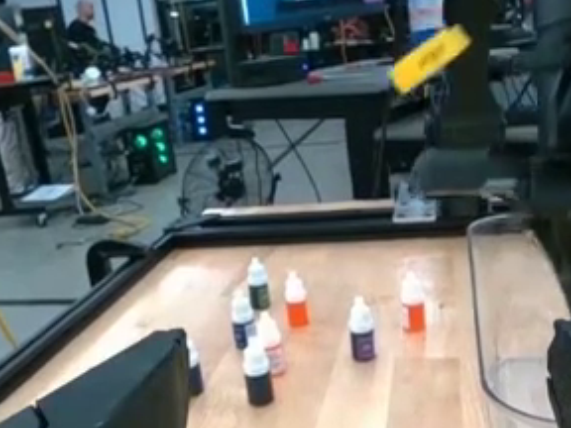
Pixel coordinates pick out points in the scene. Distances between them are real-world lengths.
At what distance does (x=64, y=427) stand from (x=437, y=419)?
0.375 m

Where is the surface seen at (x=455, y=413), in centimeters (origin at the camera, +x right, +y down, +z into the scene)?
(11.1, 13.0, 41.2)

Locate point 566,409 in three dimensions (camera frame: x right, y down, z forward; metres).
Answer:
(0.043, 0.030, 0.096)

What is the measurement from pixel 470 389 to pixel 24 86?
366.3 centimetres

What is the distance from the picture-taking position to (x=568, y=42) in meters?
0.294

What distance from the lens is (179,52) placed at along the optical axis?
5.080 m

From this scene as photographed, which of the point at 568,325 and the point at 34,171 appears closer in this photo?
the point at 568,325

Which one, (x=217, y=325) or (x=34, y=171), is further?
(x=34, y=171)

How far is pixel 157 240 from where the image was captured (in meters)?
0.791

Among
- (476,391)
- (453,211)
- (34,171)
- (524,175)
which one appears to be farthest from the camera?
(34,171)

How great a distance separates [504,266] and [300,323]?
0.722 feet

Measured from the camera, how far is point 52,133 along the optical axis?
171.56 inches

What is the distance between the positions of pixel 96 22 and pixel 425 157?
5.198 meters

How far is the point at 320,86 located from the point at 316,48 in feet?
0.594

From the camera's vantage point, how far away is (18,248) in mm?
3685

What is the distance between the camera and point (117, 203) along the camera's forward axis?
13.905 feet

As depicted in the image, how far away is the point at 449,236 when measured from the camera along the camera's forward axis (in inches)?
28.92

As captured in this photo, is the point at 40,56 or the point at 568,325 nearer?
the point at 568,325

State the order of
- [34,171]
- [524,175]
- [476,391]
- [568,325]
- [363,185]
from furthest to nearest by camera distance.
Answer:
[34,171], [363,185], [476,391], [524,175], [568,325]

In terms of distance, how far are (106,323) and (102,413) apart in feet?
1.863

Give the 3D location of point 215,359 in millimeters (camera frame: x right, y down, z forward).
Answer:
(-57, 119, 524)

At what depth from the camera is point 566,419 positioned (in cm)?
9.6

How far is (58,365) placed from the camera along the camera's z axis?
544mm
